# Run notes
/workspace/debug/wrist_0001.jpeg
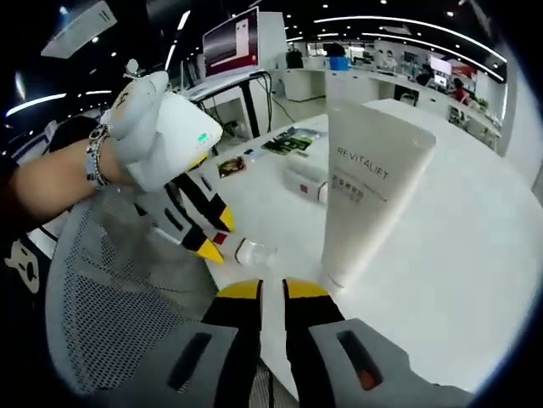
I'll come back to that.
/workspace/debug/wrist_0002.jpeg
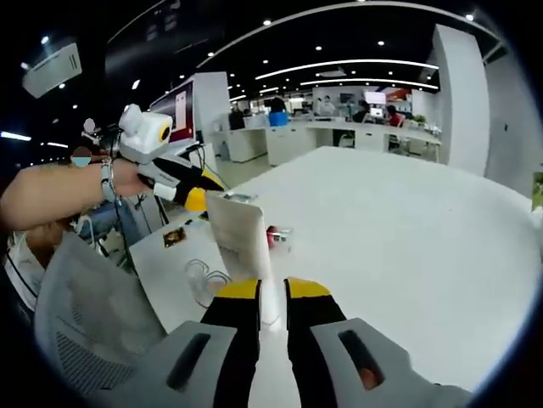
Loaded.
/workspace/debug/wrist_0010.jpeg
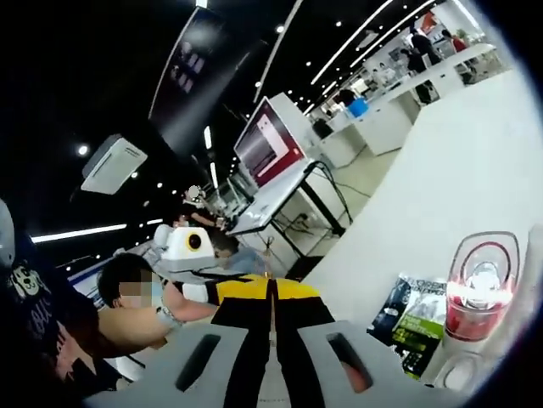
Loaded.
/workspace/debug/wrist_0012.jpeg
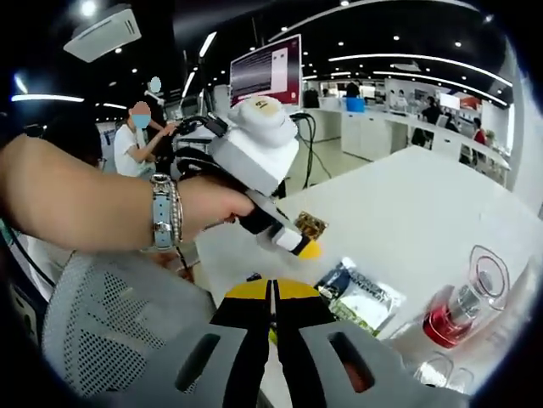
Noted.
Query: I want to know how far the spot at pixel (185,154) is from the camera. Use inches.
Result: 6.2 inches.
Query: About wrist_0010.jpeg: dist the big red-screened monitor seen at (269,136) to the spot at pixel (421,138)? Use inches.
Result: Looks like 22.1 inches.
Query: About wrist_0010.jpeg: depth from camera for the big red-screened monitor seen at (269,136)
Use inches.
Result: I'd estimate 22.4 inches.
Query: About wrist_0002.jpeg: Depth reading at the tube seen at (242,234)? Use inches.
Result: It's roughly 4.7 inches from the lens.
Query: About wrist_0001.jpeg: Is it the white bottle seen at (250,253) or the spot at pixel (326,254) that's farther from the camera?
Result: The white bottle seen at (250,253) is the more distant one.
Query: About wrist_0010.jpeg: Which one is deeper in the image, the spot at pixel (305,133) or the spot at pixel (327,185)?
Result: The spot at pixel (305,133) is farther.
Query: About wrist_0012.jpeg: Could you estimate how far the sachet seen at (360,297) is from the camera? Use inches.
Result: Its depth is about 7.4 inches.
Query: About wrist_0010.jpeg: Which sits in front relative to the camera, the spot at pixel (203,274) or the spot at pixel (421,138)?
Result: It's the spot at pixel (203,274).
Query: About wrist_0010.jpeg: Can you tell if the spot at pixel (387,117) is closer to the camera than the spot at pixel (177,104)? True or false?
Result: false
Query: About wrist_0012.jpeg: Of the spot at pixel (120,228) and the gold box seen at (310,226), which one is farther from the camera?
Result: My answer is the gold box seen at (310,226).
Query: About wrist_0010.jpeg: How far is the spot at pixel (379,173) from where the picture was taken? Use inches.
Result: 85.1 inches.
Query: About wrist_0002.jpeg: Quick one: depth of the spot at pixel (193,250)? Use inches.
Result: Depth: 13.8 inches.
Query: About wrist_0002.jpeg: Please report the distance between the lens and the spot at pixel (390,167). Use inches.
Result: Approximately 25.6 inches.
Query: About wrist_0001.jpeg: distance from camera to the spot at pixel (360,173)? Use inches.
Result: Its depth is about 3.2 inches.
